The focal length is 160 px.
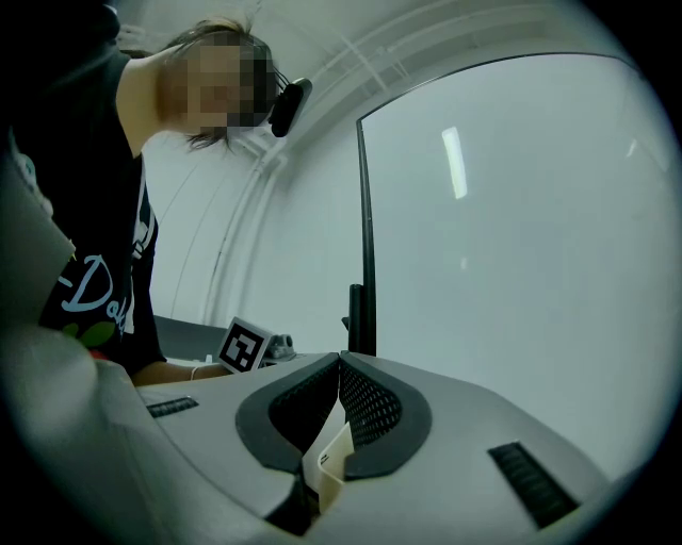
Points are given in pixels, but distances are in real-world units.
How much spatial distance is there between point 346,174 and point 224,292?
1.235 metres

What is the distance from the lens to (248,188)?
126.1 cm

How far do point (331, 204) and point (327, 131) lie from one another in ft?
4.484

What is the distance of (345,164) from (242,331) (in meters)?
1.232

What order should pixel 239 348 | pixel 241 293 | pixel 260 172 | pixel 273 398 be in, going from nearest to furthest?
pixel 273 398
pixel 239 348
pixel 241 293
pixel 260 172

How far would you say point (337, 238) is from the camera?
86.8cm

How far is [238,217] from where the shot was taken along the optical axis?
1.171 m

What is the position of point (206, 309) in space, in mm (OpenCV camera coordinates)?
(-936, 259, 900)

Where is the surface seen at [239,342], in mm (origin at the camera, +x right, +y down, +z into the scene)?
(-130, 90, 174)

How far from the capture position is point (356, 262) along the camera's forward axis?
73.0cm

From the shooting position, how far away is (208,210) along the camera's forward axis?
1022mm

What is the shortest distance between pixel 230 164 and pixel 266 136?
0.459 metres

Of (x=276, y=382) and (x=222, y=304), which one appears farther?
(x=222, y=304)

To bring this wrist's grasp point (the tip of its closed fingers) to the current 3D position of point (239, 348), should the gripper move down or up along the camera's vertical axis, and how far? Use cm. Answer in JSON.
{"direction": "down", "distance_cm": 4.4}

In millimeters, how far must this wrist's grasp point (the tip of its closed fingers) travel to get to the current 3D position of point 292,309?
923

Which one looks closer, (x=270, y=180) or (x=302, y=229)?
(x=302, y=229)

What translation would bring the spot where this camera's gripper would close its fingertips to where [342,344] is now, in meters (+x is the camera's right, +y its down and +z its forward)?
(0.008, 0.258, 0.544)

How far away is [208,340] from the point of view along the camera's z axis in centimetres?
82.0

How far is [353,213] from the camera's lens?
0.840m

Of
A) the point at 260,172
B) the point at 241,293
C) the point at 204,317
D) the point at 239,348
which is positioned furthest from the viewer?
the point at 260,172

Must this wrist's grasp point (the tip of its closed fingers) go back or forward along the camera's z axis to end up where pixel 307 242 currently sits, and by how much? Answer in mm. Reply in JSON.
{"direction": "forward", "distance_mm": 955}

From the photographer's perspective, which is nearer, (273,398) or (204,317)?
(273,398)

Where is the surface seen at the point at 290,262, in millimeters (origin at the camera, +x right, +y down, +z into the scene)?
(-373, -67, 1126)

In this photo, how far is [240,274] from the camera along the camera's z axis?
112.9 cm

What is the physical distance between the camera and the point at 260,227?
1352mm

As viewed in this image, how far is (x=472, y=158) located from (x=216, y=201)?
1589 mm

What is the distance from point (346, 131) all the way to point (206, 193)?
1360 millimetres
